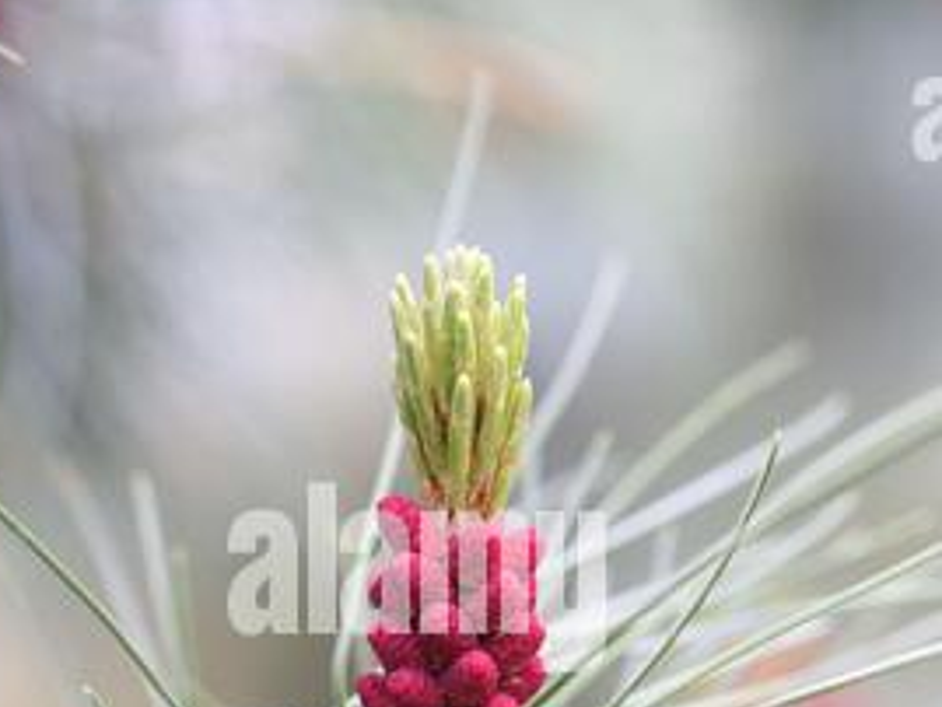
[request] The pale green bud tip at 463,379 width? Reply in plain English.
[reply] About 0.5 in.
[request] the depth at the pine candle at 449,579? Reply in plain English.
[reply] About 12.9 in from the camera.
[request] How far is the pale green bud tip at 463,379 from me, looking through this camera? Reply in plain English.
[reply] Roughly 12.2 in from the viewpoint.
